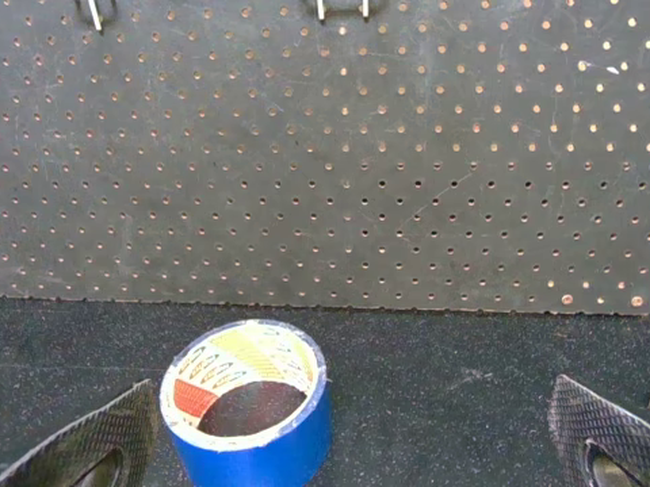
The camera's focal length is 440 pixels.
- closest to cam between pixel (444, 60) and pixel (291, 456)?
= pixel (291, 456)
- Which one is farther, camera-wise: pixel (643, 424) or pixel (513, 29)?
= pixel (513, 29)
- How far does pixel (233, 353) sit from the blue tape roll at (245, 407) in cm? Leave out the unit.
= 3.7
